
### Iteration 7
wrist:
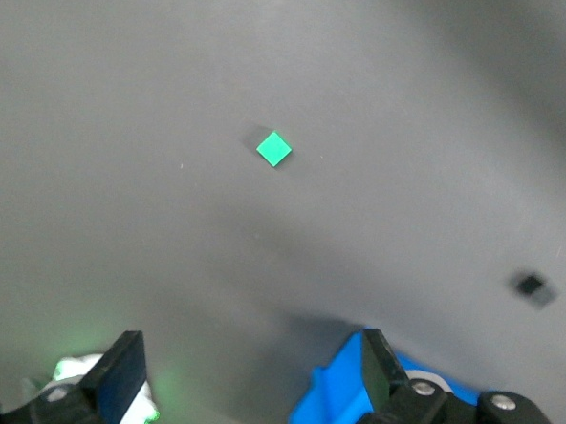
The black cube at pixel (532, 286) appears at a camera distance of 61.9 cm.

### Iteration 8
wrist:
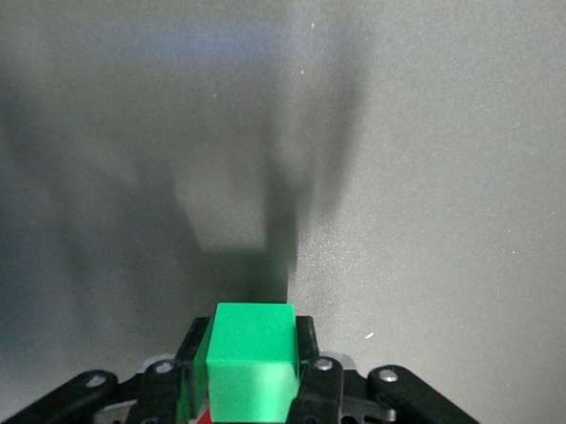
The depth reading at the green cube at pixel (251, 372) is 13.1 cm.

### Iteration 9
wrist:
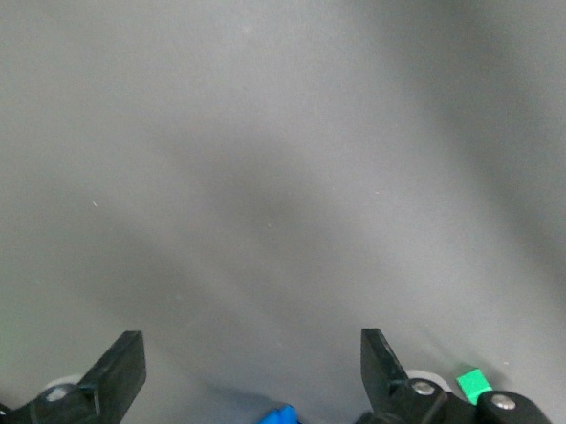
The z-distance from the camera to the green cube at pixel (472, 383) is 54.4 cm.
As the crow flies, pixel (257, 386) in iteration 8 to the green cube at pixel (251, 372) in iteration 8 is 0.7 cm.
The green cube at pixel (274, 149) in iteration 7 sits 54.7 cm from the camera.
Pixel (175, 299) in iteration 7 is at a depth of 63.3 cm.
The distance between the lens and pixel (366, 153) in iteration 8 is 15.2 cm.
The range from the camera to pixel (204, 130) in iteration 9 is 41.3 cm.
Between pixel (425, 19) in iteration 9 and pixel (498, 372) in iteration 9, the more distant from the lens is pixel (498, 372) in iteration 9.
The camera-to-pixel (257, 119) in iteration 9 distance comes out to 41.1 cm.
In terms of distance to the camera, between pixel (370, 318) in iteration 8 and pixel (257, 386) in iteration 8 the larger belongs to pixel (370, 318) in iteration 8.
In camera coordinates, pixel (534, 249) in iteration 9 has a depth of 48.1 cm.
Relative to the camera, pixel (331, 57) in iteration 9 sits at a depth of 38.8 cm.
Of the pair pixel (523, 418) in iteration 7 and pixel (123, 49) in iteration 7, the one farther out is pixel (123, 49) in iteration 7.
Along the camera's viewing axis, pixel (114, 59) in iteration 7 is 51.8 cm out.
